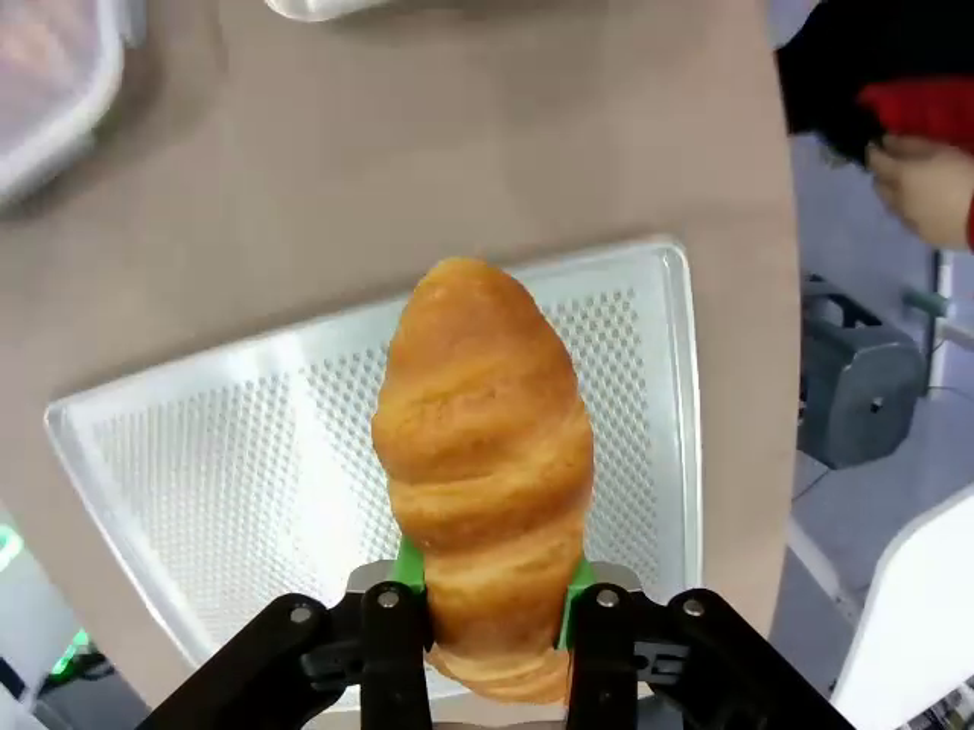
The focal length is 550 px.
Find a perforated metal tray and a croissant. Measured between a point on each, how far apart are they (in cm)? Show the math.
Perforated metal tray: at (224, 470), depth: about 31.2 cm
Croissant: at (481, 429), depth: about 10.2 cm
Offset across the image: about 16.9 cm
Depth offset = 31.2 - 10.2 = 21.0 cm
Distance = sqrt(offset across the image^2 + depth offset^2) = sqrt(16.9^2 + 21.0^2) = 27.0 cm
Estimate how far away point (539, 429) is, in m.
0.10
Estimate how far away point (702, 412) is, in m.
0.33
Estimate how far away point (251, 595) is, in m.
0.35
